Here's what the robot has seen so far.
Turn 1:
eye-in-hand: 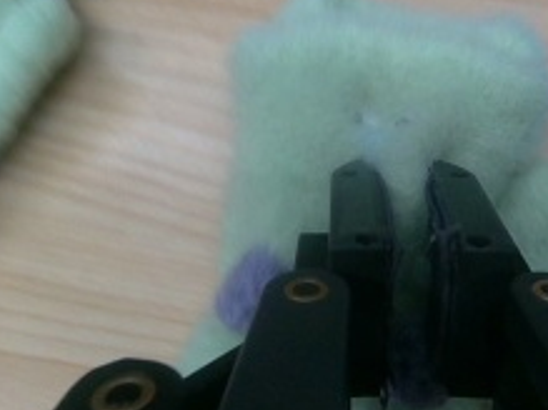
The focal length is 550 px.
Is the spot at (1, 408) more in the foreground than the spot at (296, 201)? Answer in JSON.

{"estimate": false}

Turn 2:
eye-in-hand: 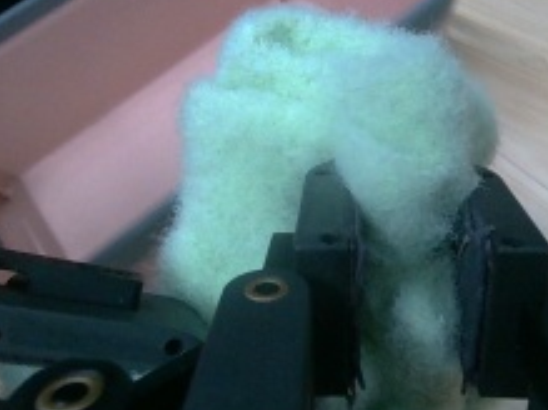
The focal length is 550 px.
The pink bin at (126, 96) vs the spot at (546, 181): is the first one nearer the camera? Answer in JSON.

{"estimate": false}

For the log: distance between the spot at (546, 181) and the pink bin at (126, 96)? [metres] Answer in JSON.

{"estimate_m": 0.271}

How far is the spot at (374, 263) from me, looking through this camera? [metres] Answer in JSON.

{"estimate_m": 0.085}

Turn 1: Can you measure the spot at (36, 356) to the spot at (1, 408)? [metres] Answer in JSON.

{"estimate_m": 0.012}

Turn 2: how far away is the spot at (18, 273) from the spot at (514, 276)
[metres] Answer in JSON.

{"estimate_m": 0.079}

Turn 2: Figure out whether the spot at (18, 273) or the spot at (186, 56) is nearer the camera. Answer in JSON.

{"estimate": "spot at (18, 273)"}

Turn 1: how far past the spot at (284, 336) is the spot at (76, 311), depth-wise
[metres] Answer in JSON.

{"estimate_m": 0.068}

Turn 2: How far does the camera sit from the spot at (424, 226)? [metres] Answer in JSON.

{"estimate_m": 0.082}

